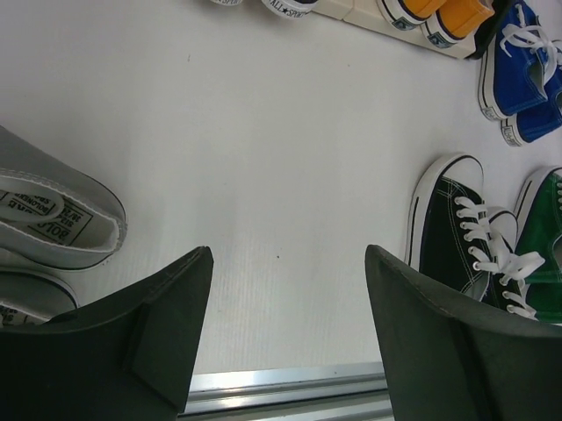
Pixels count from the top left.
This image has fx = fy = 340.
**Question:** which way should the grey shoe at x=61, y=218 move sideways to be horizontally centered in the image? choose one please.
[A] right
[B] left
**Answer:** A

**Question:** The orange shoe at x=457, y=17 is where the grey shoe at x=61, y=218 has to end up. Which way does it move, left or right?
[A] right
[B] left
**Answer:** A

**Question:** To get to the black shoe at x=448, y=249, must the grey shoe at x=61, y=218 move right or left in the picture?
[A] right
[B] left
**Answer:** A

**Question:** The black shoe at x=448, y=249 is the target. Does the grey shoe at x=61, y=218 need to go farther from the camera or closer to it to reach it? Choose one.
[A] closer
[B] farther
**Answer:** B

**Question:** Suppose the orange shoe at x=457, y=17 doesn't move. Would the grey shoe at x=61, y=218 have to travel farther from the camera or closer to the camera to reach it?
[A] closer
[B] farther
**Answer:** B

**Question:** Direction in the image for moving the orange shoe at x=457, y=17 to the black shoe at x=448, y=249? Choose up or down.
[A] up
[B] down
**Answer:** B

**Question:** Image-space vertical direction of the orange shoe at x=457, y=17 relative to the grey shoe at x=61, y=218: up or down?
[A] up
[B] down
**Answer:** A

